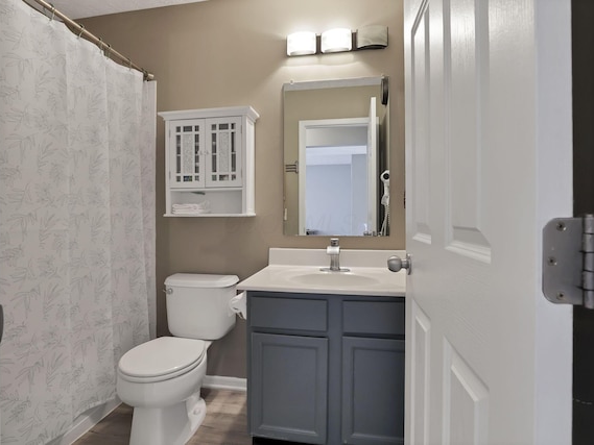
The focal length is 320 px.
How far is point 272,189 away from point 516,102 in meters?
1.71

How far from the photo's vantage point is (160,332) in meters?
2.19

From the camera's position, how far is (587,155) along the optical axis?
12.6 inches

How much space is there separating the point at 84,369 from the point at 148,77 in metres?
1.80

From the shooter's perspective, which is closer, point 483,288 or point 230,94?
point 483,288

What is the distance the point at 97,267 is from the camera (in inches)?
65.6

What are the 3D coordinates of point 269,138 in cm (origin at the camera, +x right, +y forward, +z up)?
(-18, 203, 54)

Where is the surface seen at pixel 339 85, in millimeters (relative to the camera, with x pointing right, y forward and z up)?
(258, 1935, 832)

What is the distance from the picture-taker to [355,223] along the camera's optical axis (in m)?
1.93

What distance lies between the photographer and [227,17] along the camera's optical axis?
6.76 feet

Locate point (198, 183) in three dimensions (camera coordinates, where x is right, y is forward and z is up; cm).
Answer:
(-61, 197, 24)

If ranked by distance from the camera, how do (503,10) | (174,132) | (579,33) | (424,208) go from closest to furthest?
(579,33), (503,10), (424,208), (174,132)

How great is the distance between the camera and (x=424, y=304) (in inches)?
31.7

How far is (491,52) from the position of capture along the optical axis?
0.44m

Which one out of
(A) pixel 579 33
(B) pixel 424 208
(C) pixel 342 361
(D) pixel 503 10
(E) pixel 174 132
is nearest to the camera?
(A) pixel 579 33

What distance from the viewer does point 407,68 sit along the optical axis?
1016 millimetres

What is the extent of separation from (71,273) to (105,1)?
181cm

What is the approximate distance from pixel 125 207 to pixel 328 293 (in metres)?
1.35

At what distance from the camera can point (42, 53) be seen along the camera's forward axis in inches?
53.4

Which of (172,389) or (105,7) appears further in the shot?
(105,7)

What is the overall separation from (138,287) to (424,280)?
5.88 feet

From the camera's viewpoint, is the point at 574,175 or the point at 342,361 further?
the point at 342,361

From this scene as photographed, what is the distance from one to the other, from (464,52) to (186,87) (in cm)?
199
